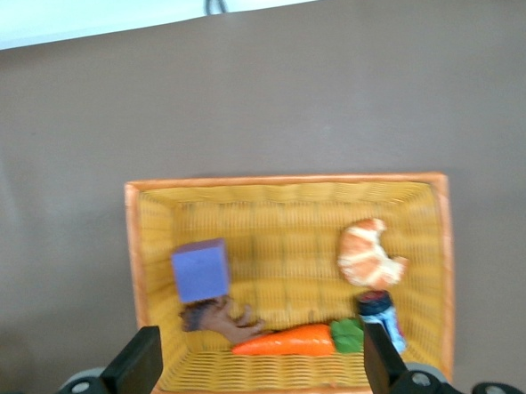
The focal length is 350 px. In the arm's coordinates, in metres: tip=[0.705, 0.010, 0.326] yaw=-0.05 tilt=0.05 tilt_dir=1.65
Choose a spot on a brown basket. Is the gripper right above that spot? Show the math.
Brown basket: pixel (279, 224)
Spot straight below the gripper: (278, 230)
Gap right in the picture ≈ 0.003 m
Gap up in the picture ≈ 0.009 m
Picture right, in the arm's axes = (cos(yaw), sin(yaw)) = (cos(-0.05), sin(-0.05)) = (0.999, -0.050)
Picture up, in the arm's axes = (-sin(yaw), cos(yaw)) = (0.050, 0.999)
Move = gap right × picture right + gap up × picture up = 0.003 × (0.999, -0.050) + 0.009 × (0.050, 0.999) = (0.003, 0.009) m
New position = tip + move = (0.705, 0.010) + (0.003, 0.009) = (0.708, 0.019) m
Distance to move = √(0.003² + 0.009²) = 0.009 m
Lined up (within 0.02 m)? 0.009 < 0.02, so yes
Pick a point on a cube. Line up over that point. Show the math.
Cube: pixel (200, 267)
Spot straight below the gripper: (278, 230)
Gap right in the picture ≈ -0.096 m
Gap up in the picture ≈ -0.035 m
Picture right, in the arm's axes = (cos(yaw), sin(yaw)) = (cos(-0.05), sin(-0.05)) = (0.999, -0.050)
Picture up, in the arm's axes = (-sin(yaw), cos(yaw)) = (0.050, 0.999)
Move = gap right × picture right + gap up × picture up = -0.096 × (0.999, -0.050) + (-0.035) × (0.050, 0.999) = (-0.098, -0.030) m
New position = tip + move = (0.705, 0.010) + (-0.098, -0.030) = (0.607, -0.020) m
Distance to move = √((-0.098)² + (-0.030)²) = 0.102 m
Already lined up (within 0.02 m)? 0.102 ≥ 0.02, so no
